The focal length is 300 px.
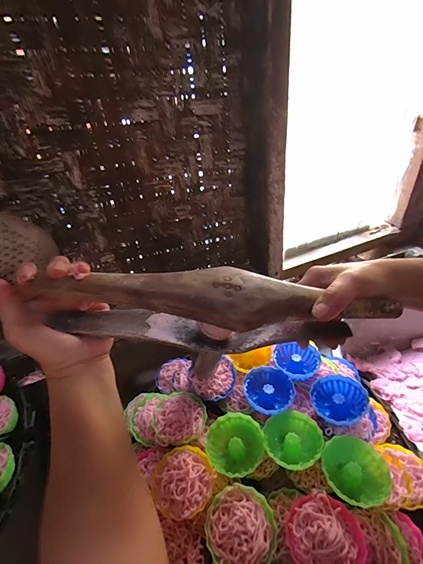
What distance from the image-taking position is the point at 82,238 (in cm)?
60.7

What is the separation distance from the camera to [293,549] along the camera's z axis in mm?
244

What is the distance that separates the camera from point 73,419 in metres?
0.232

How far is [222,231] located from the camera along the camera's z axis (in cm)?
72.7

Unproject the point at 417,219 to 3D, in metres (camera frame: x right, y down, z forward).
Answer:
(0.611, -0.186, 0.879)

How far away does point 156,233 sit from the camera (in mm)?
673

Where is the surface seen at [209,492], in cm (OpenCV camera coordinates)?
(-0.2, 19.7, 27.7)

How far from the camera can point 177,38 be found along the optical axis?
487mm

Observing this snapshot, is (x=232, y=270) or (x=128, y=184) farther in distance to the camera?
(x=128, y=184)

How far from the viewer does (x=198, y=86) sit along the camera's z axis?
53.3 cm

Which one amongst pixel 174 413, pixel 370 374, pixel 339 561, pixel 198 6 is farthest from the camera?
pixel 370 374

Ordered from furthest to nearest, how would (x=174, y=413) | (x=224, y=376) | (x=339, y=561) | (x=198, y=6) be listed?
(x=198, y=6)
(x=224, y=376)
(x=174, y=413)
(x=339, y=561)

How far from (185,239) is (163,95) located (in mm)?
292

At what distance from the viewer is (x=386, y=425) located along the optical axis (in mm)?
357

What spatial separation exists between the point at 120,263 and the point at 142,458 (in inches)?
17.46

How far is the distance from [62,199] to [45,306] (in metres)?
0.352

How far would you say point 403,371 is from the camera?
2.131 ft

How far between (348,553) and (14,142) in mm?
662

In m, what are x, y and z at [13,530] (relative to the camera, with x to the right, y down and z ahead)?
(-0.200, 0.251, 0.299)

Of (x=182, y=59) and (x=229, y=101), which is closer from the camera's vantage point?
(x=182, y=59)

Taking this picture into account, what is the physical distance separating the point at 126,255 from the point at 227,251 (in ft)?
0.829

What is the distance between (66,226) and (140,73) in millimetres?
306

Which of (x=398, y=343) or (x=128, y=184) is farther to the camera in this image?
(x=398, y=343)
